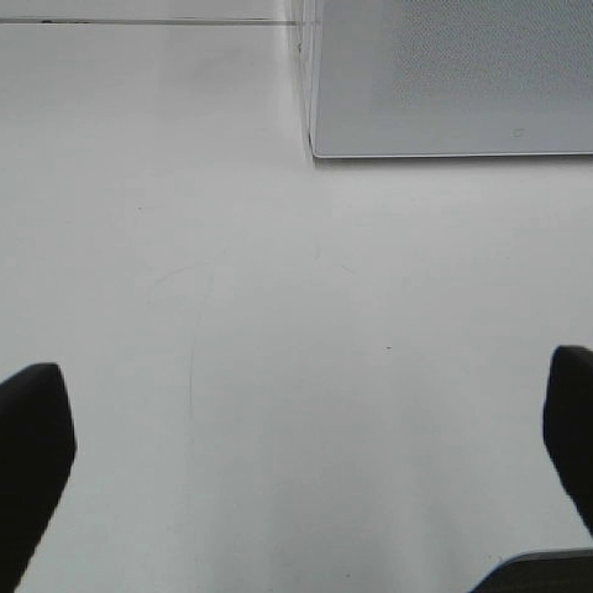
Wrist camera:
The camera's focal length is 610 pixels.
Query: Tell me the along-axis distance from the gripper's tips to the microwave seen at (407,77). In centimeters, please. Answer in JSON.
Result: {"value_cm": 38.0}
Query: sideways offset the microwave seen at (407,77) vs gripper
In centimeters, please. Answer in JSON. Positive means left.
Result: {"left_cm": -7.8}
